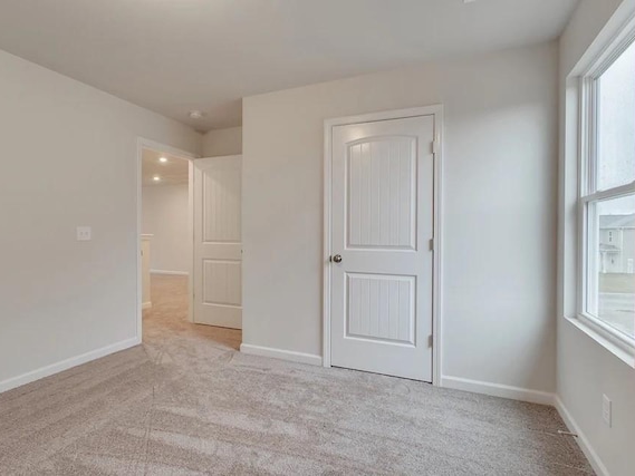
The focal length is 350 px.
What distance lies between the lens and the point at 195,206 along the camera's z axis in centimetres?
424

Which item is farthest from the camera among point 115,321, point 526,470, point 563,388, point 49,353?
point 115,321

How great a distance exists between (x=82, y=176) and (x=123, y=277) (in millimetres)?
992

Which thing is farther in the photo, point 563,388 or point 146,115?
point 146,115

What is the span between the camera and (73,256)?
288cm

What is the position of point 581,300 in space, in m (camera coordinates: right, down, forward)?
(1.56, 0.37, 2.14)

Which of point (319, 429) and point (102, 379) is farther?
point (102, 379)

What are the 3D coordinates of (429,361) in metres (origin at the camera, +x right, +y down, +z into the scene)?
(0.83, 0.93, 2.67)

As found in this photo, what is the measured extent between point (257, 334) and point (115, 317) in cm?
136

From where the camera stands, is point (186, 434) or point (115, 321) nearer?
point (186, 434)

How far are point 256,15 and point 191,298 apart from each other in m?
3.31

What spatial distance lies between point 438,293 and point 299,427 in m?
1.34

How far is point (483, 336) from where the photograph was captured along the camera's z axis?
253 centimetres

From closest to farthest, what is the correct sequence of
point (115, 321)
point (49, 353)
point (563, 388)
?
point (563, 388) → point (49, 353) → point (115, 321)

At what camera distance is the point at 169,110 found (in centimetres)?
363

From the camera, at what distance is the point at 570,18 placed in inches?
82.4

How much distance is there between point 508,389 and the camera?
2.47 metres

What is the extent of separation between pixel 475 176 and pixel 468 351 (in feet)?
4.12

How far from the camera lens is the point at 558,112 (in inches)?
92.2

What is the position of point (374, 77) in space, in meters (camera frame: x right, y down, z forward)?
(0.45, -1.28, 2.82)

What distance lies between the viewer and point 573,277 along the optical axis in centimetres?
221

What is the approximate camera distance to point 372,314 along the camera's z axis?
284 cm

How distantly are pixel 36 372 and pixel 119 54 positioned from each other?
8.01ft
